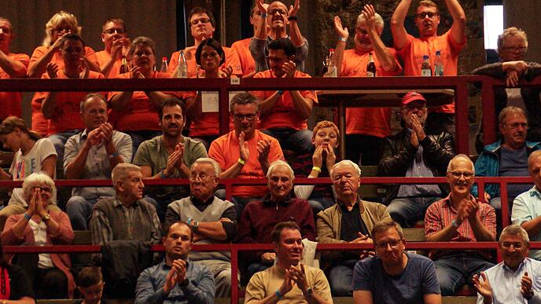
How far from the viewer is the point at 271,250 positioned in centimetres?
1326

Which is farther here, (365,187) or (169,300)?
(365,187)

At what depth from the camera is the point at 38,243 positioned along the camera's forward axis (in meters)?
13.5

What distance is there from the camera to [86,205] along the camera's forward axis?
1429 centimetres

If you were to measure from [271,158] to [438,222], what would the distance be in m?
1.37

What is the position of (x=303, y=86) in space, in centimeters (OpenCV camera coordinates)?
(21, -43, 1452)

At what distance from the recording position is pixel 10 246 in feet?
43.0

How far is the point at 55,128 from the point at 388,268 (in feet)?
12.7

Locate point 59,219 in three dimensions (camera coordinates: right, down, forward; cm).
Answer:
(-128, 41, 1350)

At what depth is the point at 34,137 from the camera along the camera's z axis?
14503 mm

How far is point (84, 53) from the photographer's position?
1585 cm

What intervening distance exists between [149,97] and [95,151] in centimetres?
91

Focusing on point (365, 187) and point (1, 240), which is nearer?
point (1, 240)

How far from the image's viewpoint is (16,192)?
46.3 ft

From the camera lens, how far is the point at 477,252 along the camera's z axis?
13.6 m

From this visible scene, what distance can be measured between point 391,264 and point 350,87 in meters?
2.21

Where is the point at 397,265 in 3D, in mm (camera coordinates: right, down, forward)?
(715, 642, 12519)

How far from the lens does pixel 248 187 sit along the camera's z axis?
47.9 feet

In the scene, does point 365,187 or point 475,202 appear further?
point 365,187

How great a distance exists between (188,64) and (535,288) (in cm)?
501

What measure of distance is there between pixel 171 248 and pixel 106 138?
1.70 meters
